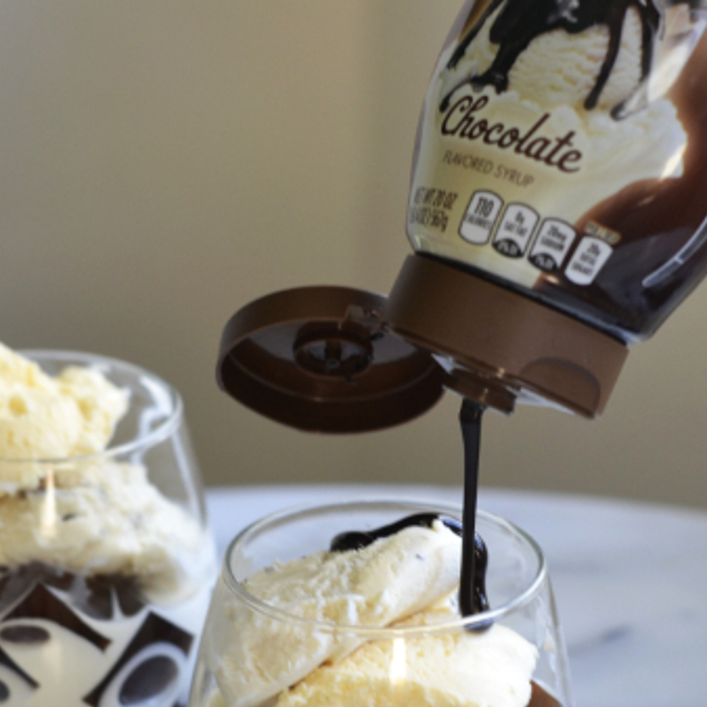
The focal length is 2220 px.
Along its longest axis, how long is the brown flip cap at column 411, row 352? Reply in plain English.
Answer: The longest side of the brown flip cap at column 411, row 352 is approximately 8.8 cm.
What's the distance from my viewpoint to the scoop of vanilla ice cream at column 80, row 532? Reply in plain English.
Answer: Looking through the camera, the scoop of vanilla ice cream at column 80, row 532 is about 53.4 cm away.
Please give distance of the stemless wine glass at column 34, row 616 from the brown flip cap at column 411, row 352. Reply in plain English.
Answer: The segment joining the stemless wine glass at column 34, row 616 and the brown flip cap at column 411, row 352 has a length of 11.2 cm.
